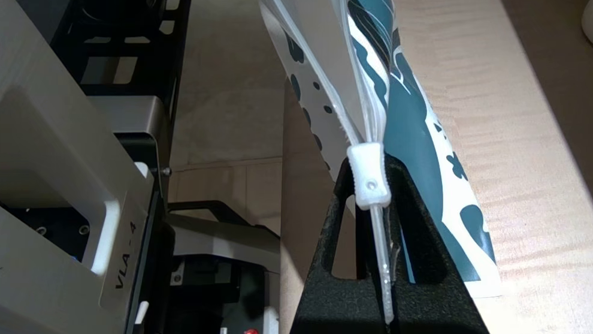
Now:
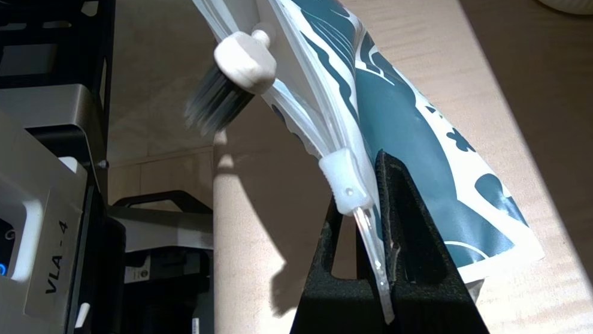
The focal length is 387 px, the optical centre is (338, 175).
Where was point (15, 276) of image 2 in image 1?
[94, 268]
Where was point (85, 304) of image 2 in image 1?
[145, 303]
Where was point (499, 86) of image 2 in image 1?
[561, 130]
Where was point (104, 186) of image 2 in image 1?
[166, 192]
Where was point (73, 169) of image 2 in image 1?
[144, 174]
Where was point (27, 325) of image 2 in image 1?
[99, 316]
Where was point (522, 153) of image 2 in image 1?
[583, 197]
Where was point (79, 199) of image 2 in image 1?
[146, 202]
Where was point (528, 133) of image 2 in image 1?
[588, 178]
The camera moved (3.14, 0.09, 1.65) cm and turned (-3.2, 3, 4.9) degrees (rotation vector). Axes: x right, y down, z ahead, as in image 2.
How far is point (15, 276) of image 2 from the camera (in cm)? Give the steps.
Match in image 1: (94, 268)
Lens distortion: small
Without the rotation = (94, 268) rotated by (3.2, -3, -4.9) degrees = (77, 270)
Shift in x = 77 - 15 = 62 px
Pixels from centre = 77 - 338 = -261 px
Depth = (focal length * move right - pixels from centre * move ahead) / shift = (387 * 3.14 - (-261) * 1.65) / 62 = (1215.18 - (-430.65)) / 62 = 1645.83 / 62 = 26.5 cm
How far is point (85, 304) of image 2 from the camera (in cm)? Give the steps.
Match in image 1: (145, 303)
Lens distortion: small
Without the rotation = (145, 303) rotated by (3.2, -3, -4.9) degrees = (134, 299)
Shift in x = 134 - 85 = 49 px
Pixels from centre = 134 - 338 = -204 px
Depth = (focal length * move right - pixels from centre * move ahead) / shift = (387 * 3.14 - (-204) * 1.65) / 49 = (1215.18 - (-336.6)) / 49 = 1551.78 / 49 = 31.7 cm
